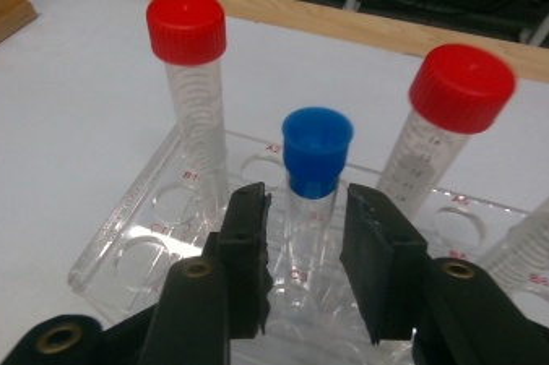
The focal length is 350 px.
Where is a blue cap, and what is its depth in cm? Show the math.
Pixel: (317, 128)
Endpoints: (317, 107), (317, 198)
Span in pixels = 198 - 107 = 91 px
Real span ≈ 1.9 cm
Depth = focal length × real span / span in pixels = 350 × 1.9 / 91 = 7.3 cm
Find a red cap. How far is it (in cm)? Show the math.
Pixel: (463, 85)
Endpoints: (421, 69), (501, 108)
Span in pixels = √((501 - 421)² + (108 - 69)²) = 89 px
Real span ≈ 1.9 cm
Depth = focal length × real span / span in pixels = 350 × 1.9 / 89 = 7.5 cm
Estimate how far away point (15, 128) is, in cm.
23.9
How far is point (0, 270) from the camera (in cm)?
18.0
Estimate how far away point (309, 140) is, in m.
0.066
